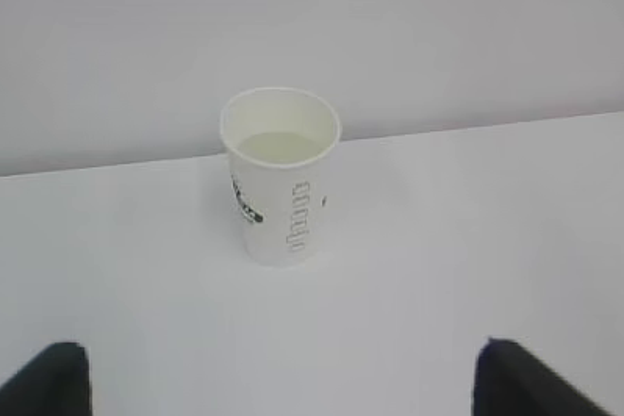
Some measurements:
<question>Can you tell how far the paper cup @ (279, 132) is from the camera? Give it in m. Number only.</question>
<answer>0.576</answer>
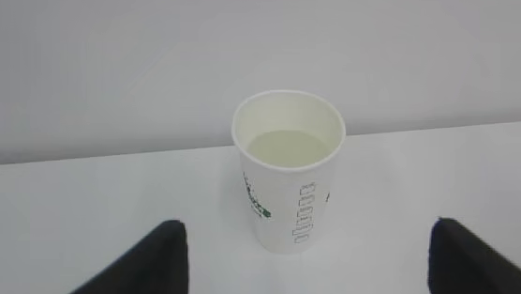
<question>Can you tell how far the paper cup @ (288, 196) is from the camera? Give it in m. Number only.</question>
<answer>0.325</answer>
